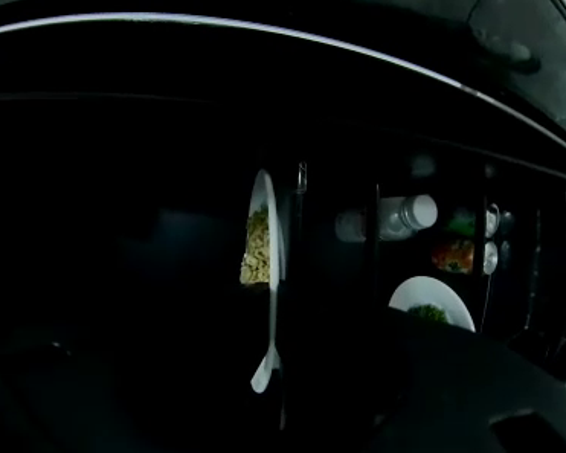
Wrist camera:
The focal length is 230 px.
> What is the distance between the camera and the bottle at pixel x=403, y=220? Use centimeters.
25.4 centimeters
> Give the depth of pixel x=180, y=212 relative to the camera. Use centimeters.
35.4 centimeters
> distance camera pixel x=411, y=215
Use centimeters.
24.1 centimeters
